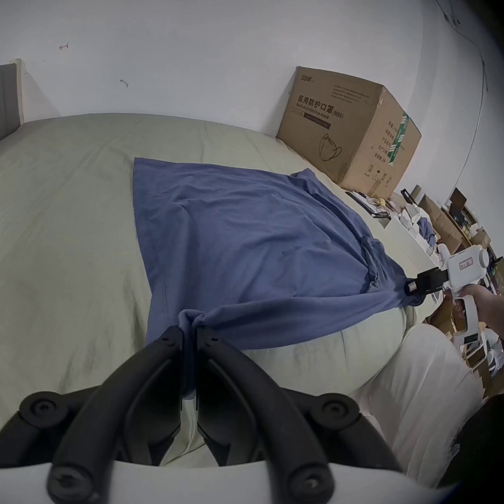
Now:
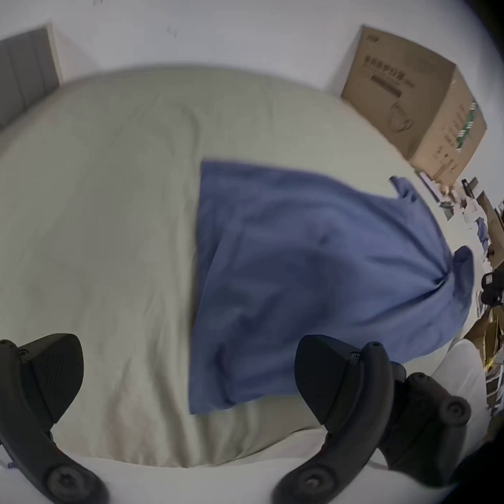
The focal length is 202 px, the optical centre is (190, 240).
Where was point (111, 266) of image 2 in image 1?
[61, 279]
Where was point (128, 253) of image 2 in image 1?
[77, 268]
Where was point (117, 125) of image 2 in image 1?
[70, 162]
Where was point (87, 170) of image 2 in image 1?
[42, 199]
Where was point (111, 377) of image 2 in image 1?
[62, 377]
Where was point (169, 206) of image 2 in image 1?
[112, 230]
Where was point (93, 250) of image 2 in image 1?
[46, 266]
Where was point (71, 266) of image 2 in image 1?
[26, 279]
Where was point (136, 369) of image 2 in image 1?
[85, 368]
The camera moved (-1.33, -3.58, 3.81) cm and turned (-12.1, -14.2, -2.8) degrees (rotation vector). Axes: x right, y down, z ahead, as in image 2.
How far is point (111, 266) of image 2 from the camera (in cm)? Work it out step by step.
In image 1: (61, 279)
Lens distortion: too large to triangulate
Depth ≈ 20.7 cm
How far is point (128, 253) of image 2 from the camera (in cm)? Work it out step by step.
In image 1: (77, 268)
Lens distortion: too large to triangulate
Depth ≈ 21.4 cm
